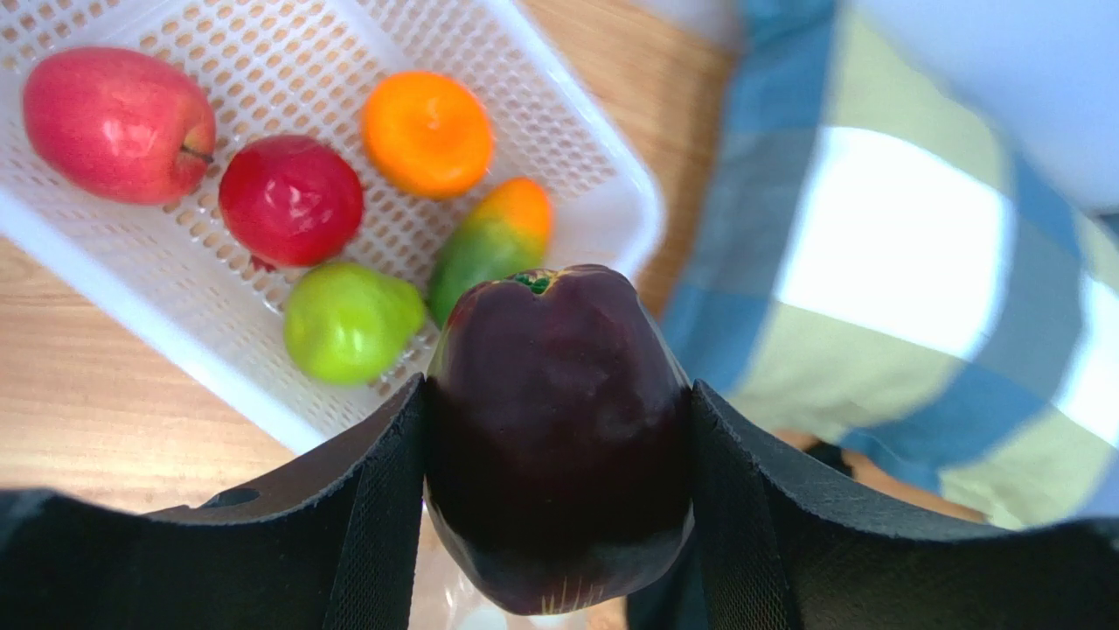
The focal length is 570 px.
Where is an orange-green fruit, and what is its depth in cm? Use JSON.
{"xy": [493, 242], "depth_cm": 37.4}
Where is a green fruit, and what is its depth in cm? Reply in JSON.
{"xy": [347, 320], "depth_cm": 32.2}
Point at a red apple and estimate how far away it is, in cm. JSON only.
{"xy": [116, 122], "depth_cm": 27.0}
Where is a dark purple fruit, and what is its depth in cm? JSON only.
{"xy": [559, 433], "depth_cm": 11.7}
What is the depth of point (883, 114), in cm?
41.6
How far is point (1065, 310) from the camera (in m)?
0.503
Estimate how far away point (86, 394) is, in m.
0.326
